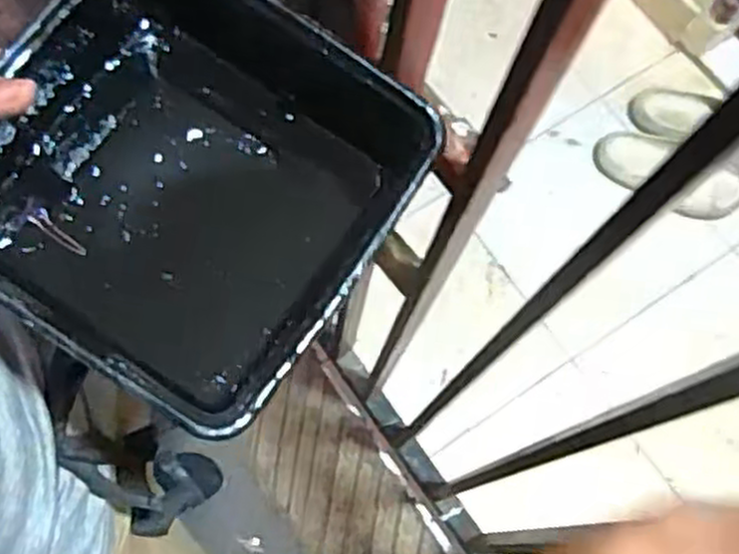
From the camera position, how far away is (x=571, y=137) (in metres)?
1.73

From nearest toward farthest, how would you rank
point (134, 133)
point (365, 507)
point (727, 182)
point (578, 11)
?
point (578, 11) → point (134, 133) → point (365, 507) → point (727, 182)

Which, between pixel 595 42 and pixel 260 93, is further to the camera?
pixel 595 42

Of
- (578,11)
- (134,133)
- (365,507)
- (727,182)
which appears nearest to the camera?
(578,11)

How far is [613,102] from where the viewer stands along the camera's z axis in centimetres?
170.6

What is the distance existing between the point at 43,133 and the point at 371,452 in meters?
1.11

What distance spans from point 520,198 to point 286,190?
1.39 m

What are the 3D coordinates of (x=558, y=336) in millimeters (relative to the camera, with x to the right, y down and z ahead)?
(359, 113, 1572)

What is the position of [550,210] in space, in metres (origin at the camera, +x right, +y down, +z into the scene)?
(0.383, -0.142, 1.752)

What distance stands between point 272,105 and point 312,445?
1.11m

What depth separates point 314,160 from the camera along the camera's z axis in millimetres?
456

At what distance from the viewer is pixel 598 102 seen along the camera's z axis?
1.72 m

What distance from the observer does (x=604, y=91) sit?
68.56 inches

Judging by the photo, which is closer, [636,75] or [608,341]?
[608,341]

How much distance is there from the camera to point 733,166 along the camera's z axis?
1.71 m

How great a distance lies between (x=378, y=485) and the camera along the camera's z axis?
1.45 metres

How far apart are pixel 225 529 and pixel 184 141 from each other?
117.0cm

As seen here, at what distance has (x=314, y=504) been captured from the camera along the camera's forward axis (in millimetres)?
1477

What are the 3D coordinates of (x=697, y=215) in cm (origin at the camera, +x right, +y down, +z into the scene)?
(66.1, -12.4, 168.6)

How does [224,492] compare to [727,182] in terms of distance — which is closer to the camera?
[224,492]

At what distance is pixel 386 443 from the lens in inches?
56.50

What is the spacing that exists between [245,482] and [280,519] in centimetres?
9.4

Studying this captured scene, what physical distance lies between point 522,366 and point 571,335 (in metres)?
0.12
